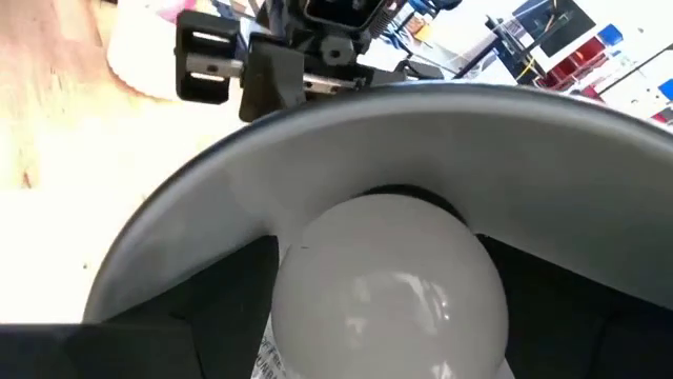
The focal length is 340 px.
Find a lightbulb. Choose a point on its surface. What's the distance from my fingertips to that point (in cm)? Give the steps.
Where the fingertips would meet: at (376, 249), depth ~ 10.9 cm
Lightbulb: at (389, 284), depth ~ 7.2 cm
Ahead = object depth - fingertip depth = 7.2 - 10.9 = -3.7 cm
Right of the fingertips ~ -0.1 cm
Down from the fingertips ~ 0.1 cm
Distance = sqrt(ahead**2 + right**2 + down**2) = sqrt((-3.7)**2 + (-0.1)**2 + 0.1**2) = 3.7 cm
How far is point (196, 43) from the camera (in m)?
0.186
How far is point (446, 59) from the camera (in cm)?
353.1
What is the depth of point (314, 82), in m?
0.220
